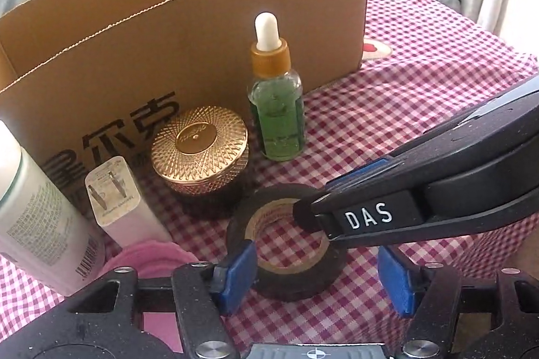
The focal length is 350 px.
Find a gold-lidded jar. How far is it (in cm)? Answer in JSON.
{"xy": [201, 151], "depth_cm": 17.8}
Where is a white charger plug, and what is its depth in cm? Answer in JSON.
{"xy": [123, 213], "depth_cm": 15.3}
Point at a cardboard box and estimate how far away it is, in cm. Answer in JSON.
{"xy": [144, 35], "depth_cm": 15.7}
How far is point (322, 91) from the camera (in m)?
0.271
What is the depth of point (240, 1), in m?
0.179
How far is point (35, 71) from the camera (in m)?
0.127
